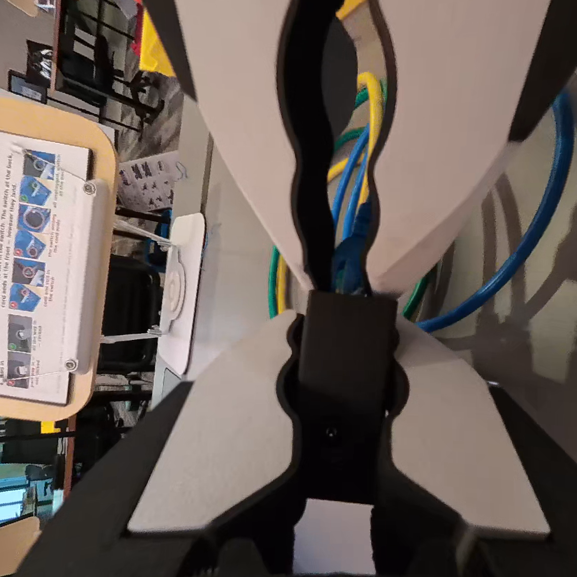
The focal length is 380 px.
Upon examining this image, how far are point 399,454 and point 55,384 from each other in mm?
492

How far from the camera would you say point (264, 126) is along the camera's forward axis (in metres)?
0.087

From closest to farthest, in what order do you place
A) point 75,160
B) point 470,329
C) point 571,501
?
point 571,501 → point 470,329 → point 75,160

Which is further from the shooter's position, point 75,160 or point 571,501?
point 75,160

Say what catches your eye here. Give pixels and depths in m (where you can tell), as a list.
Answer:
- black switch (346, 362): 0.095 m
- blue cord (351, 255)

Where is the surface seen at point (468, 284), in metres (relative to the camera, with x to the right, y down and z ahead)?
(0.091, -0.001, 0.178)

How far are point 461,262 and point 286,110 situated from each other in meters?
0.137

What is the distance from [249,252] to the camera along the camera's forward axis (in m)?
0.412

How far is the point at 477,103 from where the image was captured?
0.065 m

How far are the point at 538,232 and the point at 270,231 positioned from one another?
106 mm

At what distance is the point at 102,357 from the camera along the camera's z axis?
1.778 metres

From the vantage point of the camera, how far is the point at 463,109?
0.217 ft

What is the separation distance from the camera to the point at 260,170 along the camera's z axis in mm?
93

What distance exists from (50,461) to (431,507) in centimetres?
341.1

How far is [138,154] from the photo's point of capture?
517.7cm

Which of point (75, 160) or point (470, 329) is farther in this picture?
point (75, 160)

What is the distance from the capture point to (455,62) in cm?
6.4

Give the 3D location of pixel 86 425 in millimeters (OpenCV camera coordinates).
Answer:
(-1135, 817, 2283)
